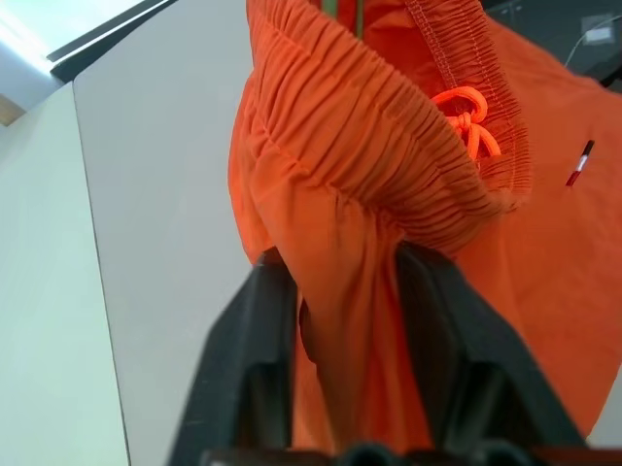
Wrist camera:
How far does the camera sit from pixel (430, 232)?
0.100 meters

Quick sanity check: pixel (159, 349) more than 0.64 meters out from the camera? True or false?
false

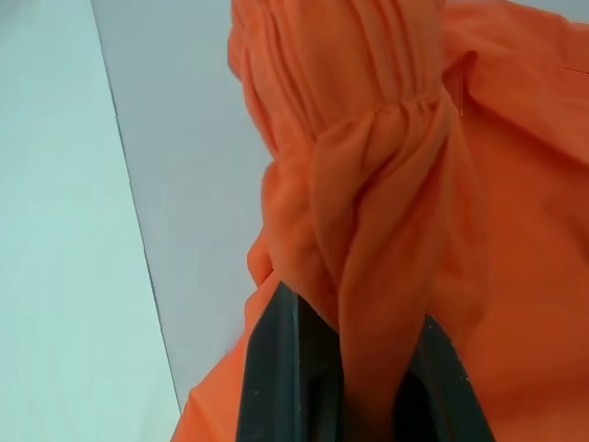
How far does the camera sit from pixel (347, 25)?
0.064 meters

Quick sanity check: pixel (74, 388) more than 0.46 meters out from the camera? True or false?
false

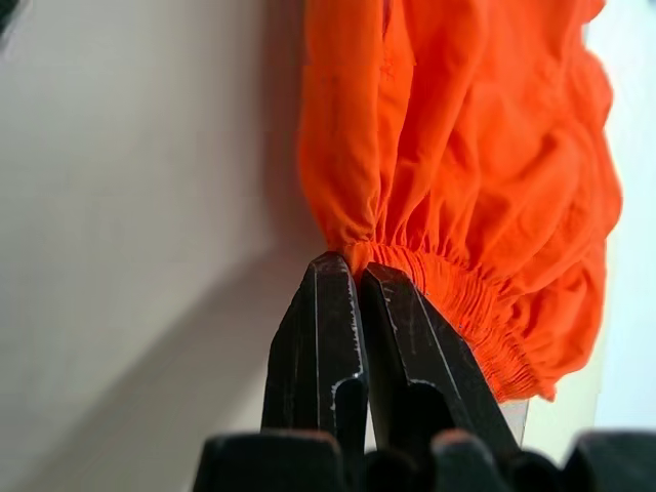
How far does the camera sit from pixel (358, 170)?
0.089 meters

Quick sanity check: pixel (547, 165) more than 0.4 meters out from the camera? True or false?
false

